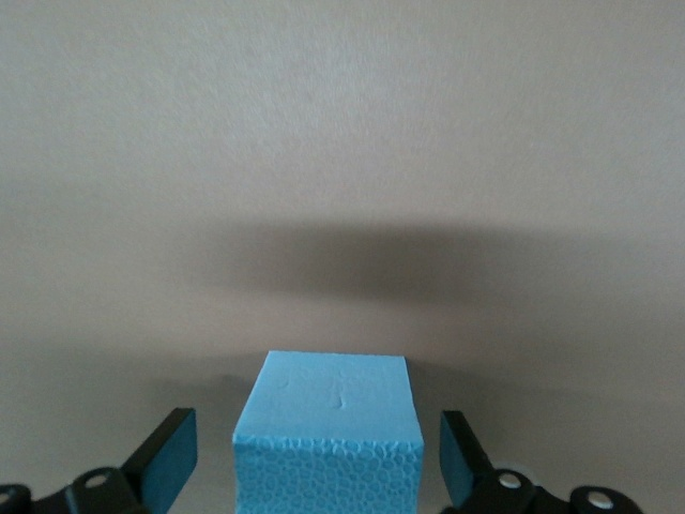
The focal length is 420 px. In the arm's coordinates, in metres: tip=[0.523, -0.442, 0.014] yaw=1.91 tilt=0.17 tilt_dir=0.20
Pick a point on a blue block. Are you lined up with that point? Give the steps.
Blue block: at (326, 428)
Where the gripper would land: (319, 418)
Error right in the picture ≈ 0.005 m
Error up in the picture ≈ 0.018 m, ignoring height (the point only appears below the landing spot because of the viewpoint)
Picture right, in the arm's axes = (cos(yaw), sin(yaw)) = (cos(1.91), sin(1.91)) = (-0.333, 0.943)
Picture up, in the arm's axes = (-sin(yaw), cos(yaw)) = (-0.943, -0.333)
Move = error right × picture right + error up × picture up = 0.005 × (-0.333, 0.943) + 0.018 × (-0.943, -0.333) = (-0.019, -0.001) m
Target = tip + move = (0.523, -0.442) + (-0.019, -0.001) = (0.504, -0.443) m
Length of the move = √((-0.019)² + (-0.001)²) = 0.019 m
Lined up (within 0.02 m)? 0.019 < 0.02, so yes
